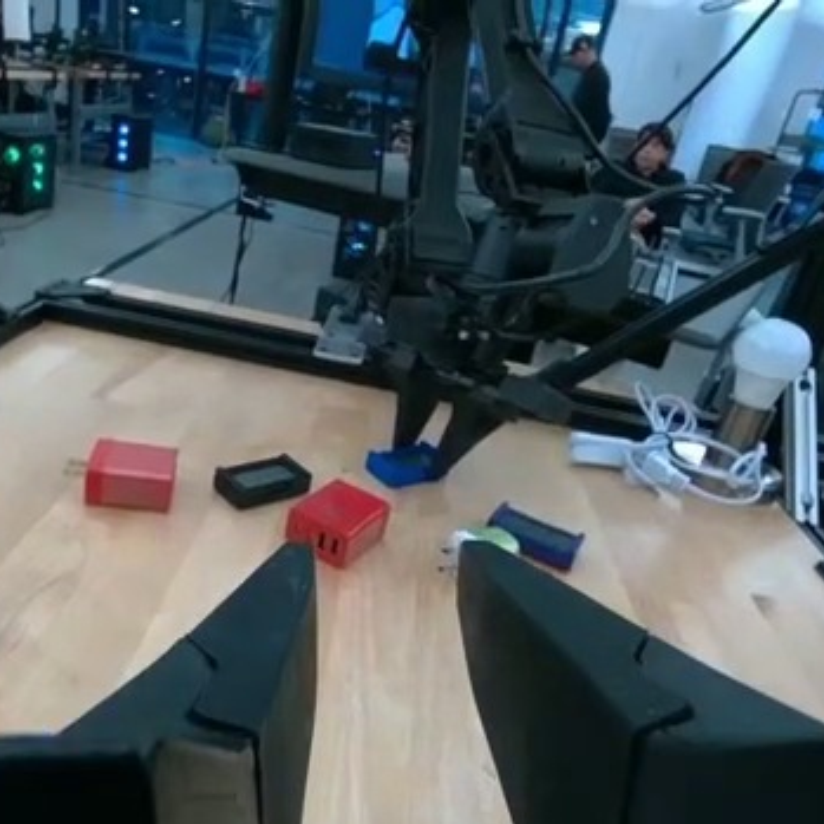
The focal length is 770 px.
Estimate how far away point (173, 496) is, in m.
0.522
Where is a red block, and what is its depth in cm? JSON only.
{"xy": [336, 520], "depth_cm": 48.1}
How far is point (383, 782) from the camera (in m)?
0.336
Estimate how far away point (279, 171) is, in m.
1.197
